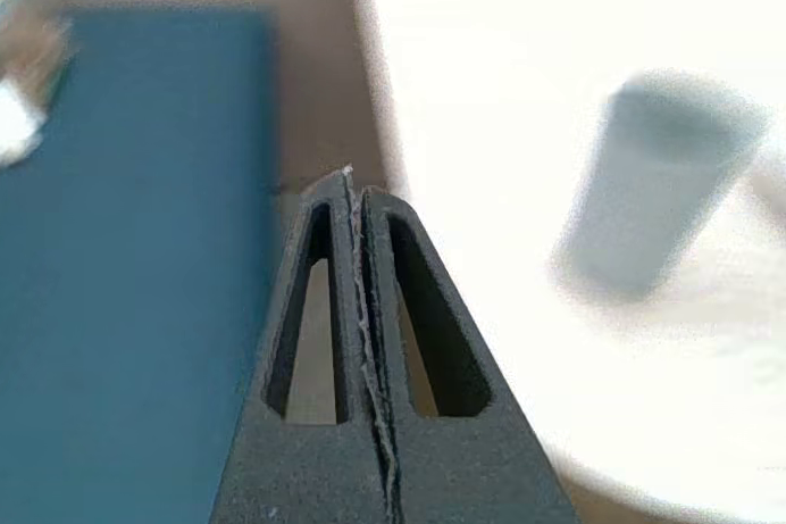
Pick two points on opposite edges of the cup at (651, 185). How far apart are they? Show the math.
True span ≈ 6.8 cm
Edge pixels: (592, 163), (712, 209)
Span in pixels = √((712 - 592)² + (209 - 163)²) = 129 px
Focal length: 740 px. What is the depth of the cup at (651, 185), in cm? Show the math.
Distance from the camera = focal length · true span / span in pixels = 740 · 6.8 / 129 = 39.0 cm
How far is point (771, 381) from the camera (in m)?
0.426
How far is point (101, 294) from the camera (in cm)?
89.4
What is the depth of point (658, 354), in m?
0.438
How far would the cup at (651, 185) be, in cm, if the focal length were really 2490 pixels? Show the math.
Distance from the camera = focal length · true span / span in pixels = 2490 · 6.8 / 129 = 131.3 cm
